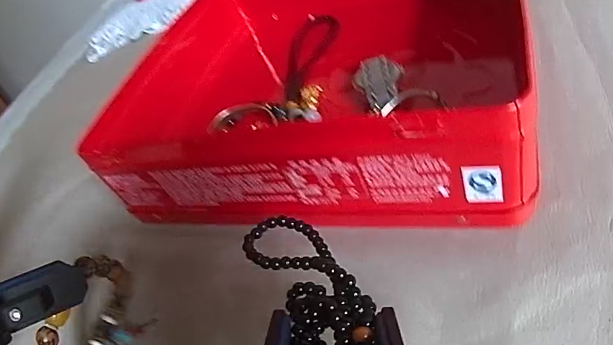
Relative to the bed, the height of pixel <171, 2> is 2.3 cm.
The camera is 16.7 cm above the bed.
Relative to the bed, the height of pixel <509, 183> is 2.8 cm.
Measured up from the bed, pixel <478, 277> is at 0.0 cm.
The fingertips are 5.0 cm off the bed.
